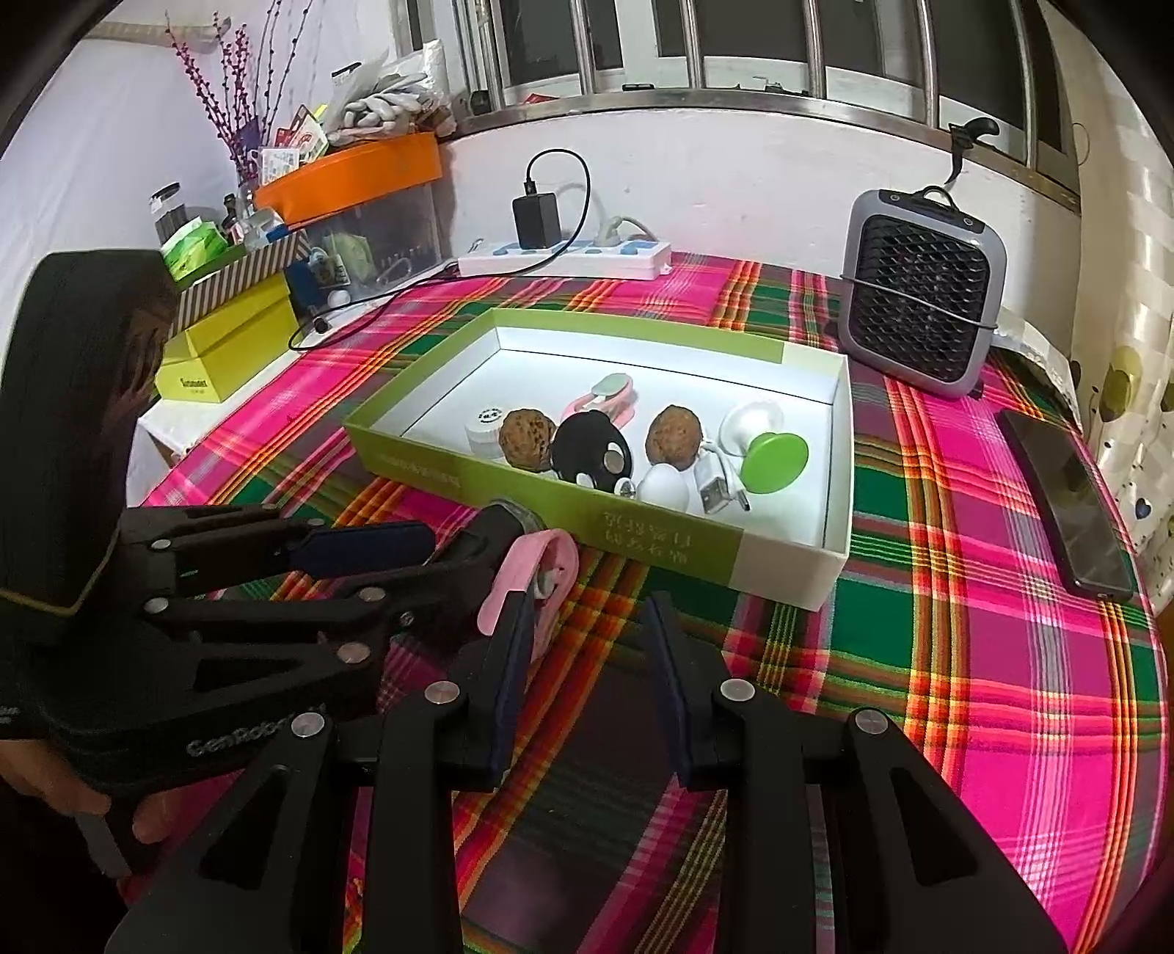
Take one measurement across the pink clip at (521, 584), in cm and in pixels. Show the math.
Actual span ≈ 2.6 cm
Endpoints: (496, 572), (563, 604)
Span in the image = sqrt((563 - 496)^2 + (604 - 572)^2) = 74 px
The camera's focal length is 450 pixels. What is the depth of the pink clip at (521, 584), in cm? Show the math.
Depth = focal length * actual span / span in the image = 450 * 2.6 / 74 = 15.8 cm
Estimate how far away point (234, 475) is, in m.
0.26
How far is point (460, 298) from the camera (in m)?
0.44
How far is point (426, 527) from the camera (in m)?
0.17
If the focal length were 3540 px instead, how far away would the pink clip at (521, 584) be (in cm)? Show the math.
Depth = focal length * actual span / span in the image = 3540 * 2.6 / 74 = 124.4 cm
